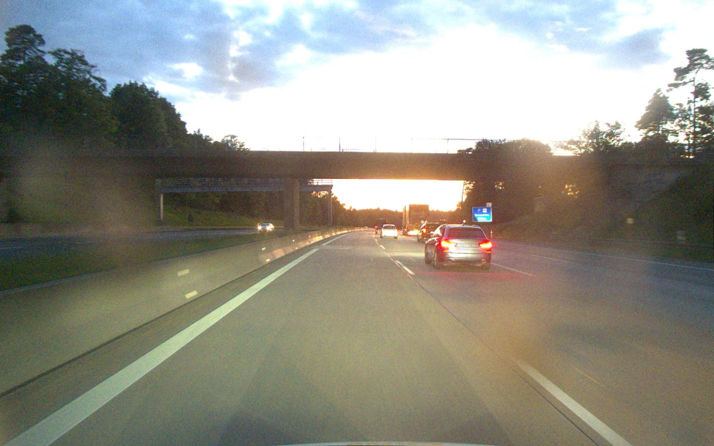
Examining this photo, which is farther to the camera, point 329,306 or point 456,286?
point 456,286

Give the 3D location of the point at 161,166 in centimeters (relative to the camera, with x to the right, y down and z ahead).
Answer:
(-1510, -379, 4517)

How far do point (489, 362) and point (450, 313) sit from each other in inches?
140

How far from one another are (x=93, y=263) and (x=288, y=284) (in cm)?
582

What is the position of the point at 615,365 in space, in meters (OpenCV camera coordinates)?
(2.72, 1.50, 6.47)

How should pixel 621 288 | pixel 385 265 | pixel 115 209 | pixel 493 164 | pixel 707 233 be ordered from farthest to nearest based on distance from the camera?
pixel 115 209
pixel 493 164
pixel 707 233
pixel 385 265
pixel 621 288

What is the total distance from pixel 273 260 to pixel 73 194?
5641 cm

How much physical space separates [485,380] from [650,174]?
4347 cm

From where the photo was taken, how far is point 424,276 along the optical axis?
54.3 ft

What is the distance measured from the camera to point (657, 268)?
21.0 meters

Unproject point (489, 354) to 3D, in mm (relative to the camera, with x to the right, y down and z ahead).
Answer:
(1459, 1481, 6924)

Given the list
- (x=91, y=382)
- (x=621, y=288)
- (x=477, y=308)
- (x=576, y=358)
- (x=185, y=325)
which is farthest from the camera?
(x=621, y=288)

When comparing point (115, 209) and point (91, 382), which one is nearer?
point (91, 382)

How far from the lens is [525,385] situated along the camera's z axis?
5.62 metres

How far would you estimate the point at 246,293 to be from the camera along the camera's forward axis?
12.4m

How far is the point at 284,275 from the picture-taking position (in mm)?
16378

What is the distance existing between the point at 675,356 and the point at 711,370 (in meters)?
0.66

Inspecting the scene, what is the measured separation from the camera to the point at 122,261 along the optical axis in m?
9.84

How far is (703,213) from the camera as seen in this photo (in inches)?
1448

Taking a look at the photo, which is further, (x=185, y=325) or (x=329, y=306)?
(x=329, y=306)

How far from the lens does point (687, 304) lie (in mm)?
11448

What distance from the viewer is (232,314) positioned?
9.55 metres

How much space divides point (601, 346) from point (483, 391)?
8.70 ft
